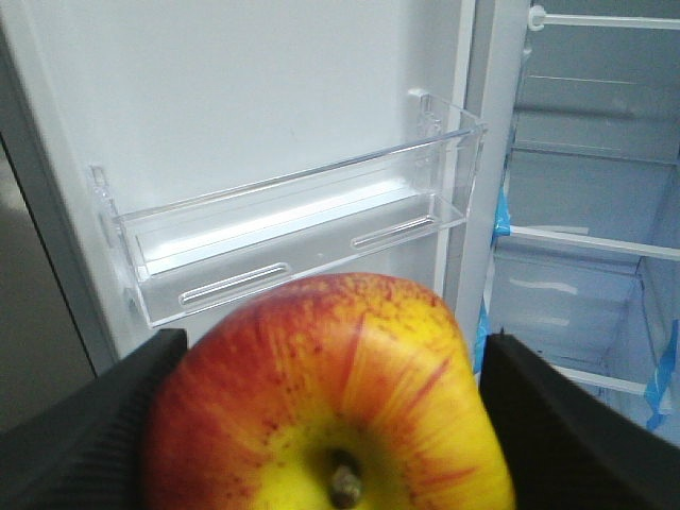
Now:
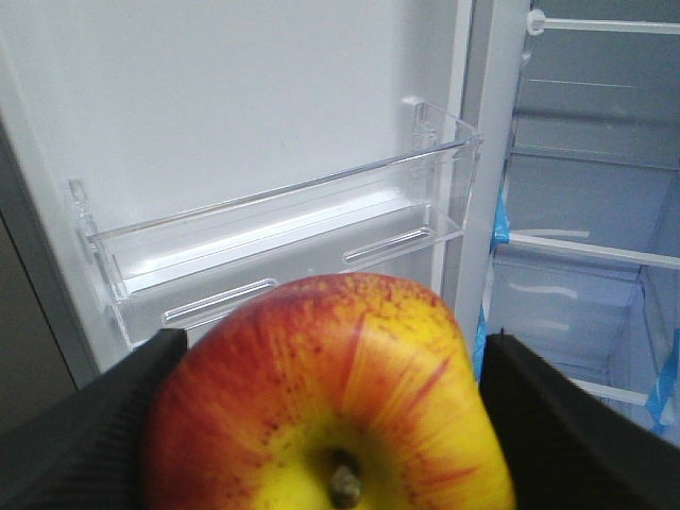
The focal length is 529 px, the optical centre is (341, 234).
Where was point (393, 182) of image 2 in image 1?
[399, 170]
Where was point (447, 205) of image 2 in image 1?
[451, 194]
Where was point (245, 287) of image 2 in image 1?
[259, 271]
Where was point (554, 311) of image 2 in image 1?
[554, 305]
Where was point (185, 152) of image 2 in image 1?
[200, 141]
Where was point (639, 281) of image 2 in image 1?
[637, 274]
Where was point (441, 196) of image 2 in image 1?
[445, 185]
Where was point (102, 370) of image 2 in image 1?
[119, 353]
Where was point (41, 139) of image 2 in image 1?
[68, 126]
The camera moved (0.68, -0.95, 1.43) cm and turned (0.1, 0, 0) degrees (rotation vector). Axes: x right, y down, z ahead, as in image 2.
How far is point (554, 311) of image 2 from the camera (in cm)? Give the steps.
Same point in image 1: (554, 305)
Lens distortion: small
With the camera's turn undone = (554, 305) rotated by (-0.1, 0, 0) degrees = (554, 306)
Disparity in y = 306 − 311 = -5 px, too small to triangulate
Estimated depth ≈ 114.9 cm
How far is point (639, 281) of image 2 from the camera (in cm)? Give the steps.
Same point in image 1: (637, 274)
Lens distortion: small
With the camera's turn undone = (637, 274) rotated by (-0.1, 0, 0) degrees = (637, 275)
Disparity in y = 275 − 281 = -6 px, too small to triangulate
Estimated depth ≈ 102.8 cm
